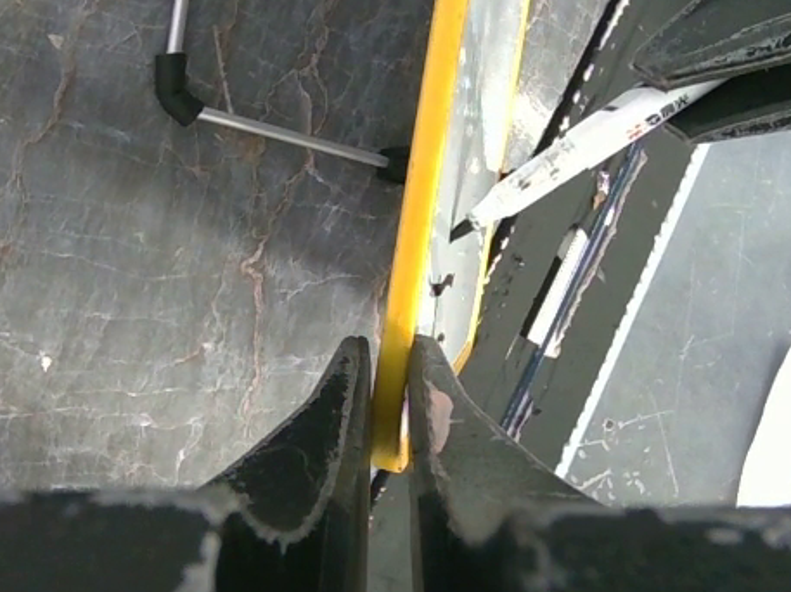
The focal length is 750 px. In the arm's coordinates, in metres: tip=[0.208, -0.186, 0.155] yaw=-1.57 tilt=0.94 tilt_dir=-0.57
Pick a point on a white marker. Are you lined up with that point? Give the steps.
White marker: pixel (644, 106)
Going straight down, the gripper lands at: (144, 269)
Gap right in the picture: about 0.055 m
Gap up in the picture: about 0.050 m
Picture right, in the arm's axes = (cos(yaw), sin(yaw)) = (cos(-1.57), sin(-1.57)) = (0.001, -1.000)
Picture up, in the arm's axes = (-sin(yaw), cos(yaw)) = (1.000, 0.001)
Move = gap right * picture right + gap up * picture up = 0.055 * (0.001, -1.000) + 0.050 * (1.000, 0.001) = (0.050, -0.055) m
New position = tip + move = (0.208, -0.186) + (0.050, -0.055) = (0.258, -0.241) m
Distance to move = sqrt(0.050^2 + (-0.055)^2) = 0.074 m
Lined up (within 0.02 m)? 0.074 >= 0.02, so no
